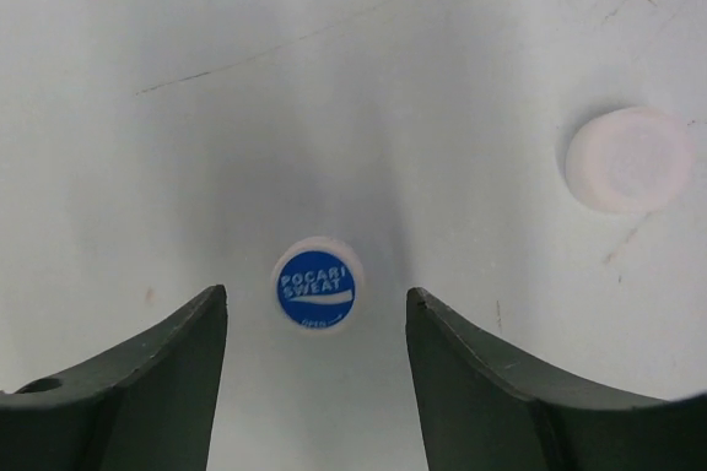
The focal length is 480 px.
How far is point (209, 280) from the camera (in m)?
0.164
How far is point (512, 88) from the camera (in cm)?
15.1
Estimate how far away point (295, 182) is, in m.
0.159
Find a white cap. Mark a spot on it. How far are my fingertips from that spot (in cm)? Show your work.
Where the fingertips would meet: pixel (315, 299), depth ≈ 14.9 cm
White cap: pixel (631, 158), depth ≈ 14.4 cm
Ahead = object depth - fingertip depth = 14.4 - 14.9 = -0.5 cm
Right of the fingertips ≈ 9.5 cm
Down from the fingertips ≈ -4.3 cm
Straight-line distance = sqrt(ahead^2 + right^2 + down^2) = sqrt((-0.5)^2 + 9.5^2 + (-4.3)^2) = 10.4 cm
